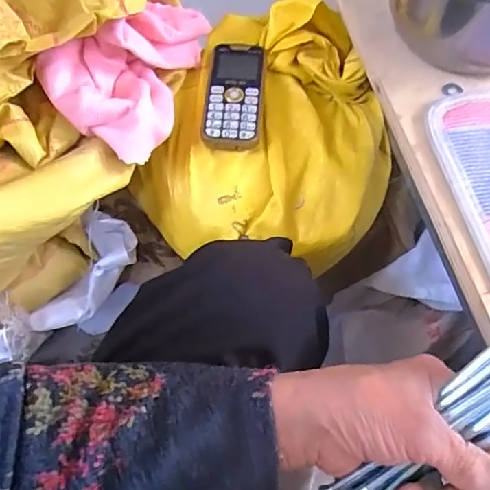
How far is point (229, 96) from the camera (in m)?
0.503
